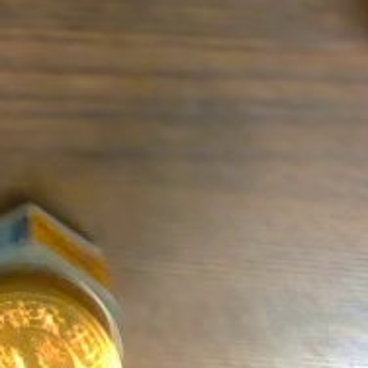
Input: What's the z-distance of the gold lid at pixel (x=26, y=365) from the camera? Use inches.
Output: roughly 4.6 inches
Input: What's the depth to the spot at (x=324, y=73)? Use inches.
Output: roughly 6.9 inches
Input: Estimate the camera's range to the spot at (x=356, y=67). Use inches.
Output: roughly 6.9 inches
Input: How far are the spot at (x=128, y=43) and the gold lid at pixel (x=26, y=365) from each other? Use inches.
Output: roughly 3.4 inches
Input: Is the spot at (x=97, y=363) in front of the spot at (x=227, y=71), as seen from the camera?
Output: yes
